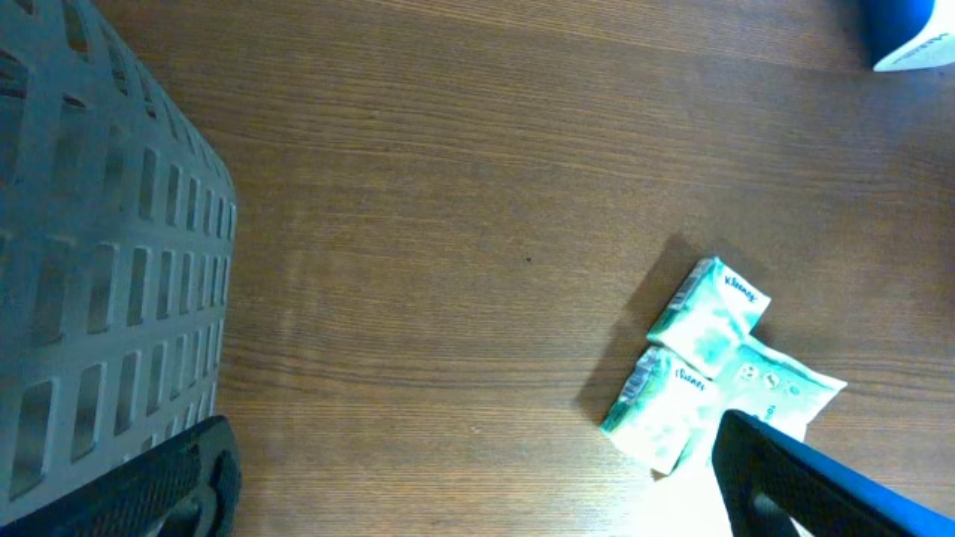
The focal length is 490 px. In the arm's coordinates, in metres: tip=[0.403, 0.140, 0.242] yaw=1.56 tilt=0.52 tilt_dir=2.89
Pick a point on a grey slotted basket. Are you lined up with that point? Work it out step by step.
Grey slotted basket: at (117, 193)
Where the gripper would land: (430, 333)
Offset right in the image ≈ -0.104 m
Offset up in the image ≈ 0.059 m
Image right, in the arm's axes = (cos(yaw), sin(yaw)) = (cos(1.56), sin(1.56)) = (0.011, 1.000)
Image up, in the arm's axes = (-sin(yaw), cos(yaw)) = (-1.000, 0.011)
Move = offset right * image right + offset up * image up = -0.104 * (0.011, 1.000) + 0.059 * (-1.000, 0.011) = (-0.060, -0.103) m
Goal = tip + move = (0.403, 0.140) + (-0.060, -0.103) = (0.343, 0.037) m
Distance to move = sqrt((-0.060)^2 + (-0.103)^2) = 0.119 m
Lined up (within 0.02 m)? 0.119 >= 0.02, so no
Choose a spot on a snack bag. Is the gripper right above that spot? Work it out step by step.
Snack bag: at (711, 315)
Where the gripper would land: (430, 333)
Offset right in the image ≈ 0.198 m
Offset up in the image ≈ 0.015 m
Image right, in the arm's axes = (cos(yaw), sin(yaw)) = (cos(1.56), sin(1.56)) = (0.011, 1.000)
Image up, in the arm's axes = (-sin(yaw), cos(yaw)) = (-1.000, 0.011)
Move = offset right * image right + offset up * image up = 0.198 * (0.011, 1.000) + 0.015 * (-1.000, 0.011) = (-0.013, 0.198) m
Goal = tip + move = (0.403, 0.140) + (-0.013, 0.198) = (0.390, 0.338) m
Distance to move = sqrt((-0.013)^2 + 0.198^2) = 0.198 m
Lined up (within 0.02 m)? 0.198 >= 0.02, so no
